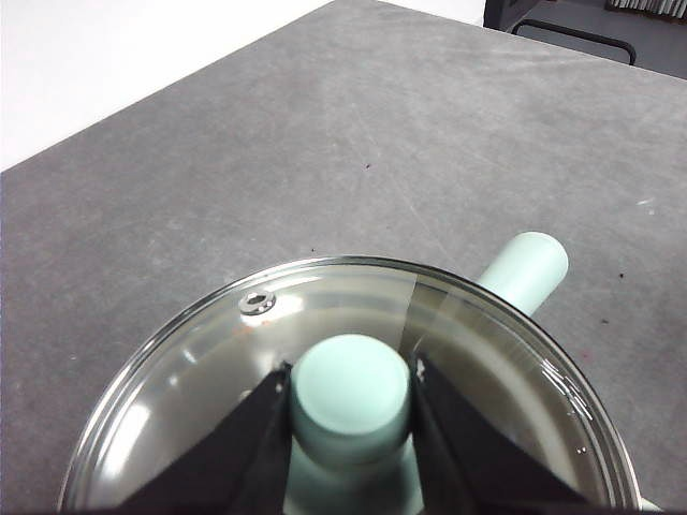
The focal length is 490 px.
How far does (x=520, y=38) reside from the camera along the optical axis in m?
0.668

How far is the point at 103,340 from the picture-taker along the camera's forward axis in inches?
13.41

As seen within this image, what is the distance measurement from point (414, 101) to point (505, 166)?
14.3 cm

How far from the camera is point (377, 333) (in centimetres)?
17.2

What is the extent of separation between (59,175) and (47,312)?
6.66 inches

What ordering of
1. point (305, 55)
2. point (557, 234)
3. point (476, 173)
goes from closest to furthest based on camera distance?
point (557, 234)
point (476, 173)
point (305, 55)

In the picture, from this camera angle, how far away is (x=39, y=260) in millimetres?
392

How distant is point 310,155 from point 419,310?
1.124 feet

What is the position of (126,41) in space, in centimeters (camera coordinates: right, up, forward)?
(-23.8, 22.9, 51.7)

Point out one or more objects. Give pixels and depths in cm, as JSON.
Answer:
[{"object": "lid knob", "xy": [350, 388], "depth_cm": 10.5}]

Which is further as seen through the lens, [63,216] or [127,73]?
[127,73]

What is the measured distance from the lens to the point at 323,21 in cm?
70.0

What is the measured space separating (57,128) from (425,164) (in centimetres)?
37.3

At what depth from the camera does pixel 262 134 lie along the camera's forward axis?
0.511 meters

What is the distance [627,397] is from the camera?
12.35 inches

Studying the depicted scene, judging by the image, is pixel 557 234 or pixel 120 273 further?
pixel 557 234

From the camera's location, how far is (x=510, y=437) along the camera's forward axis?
150mm

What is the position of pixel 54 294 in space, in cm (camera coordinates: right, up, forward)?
(-22.3, -2.7, 36.7)
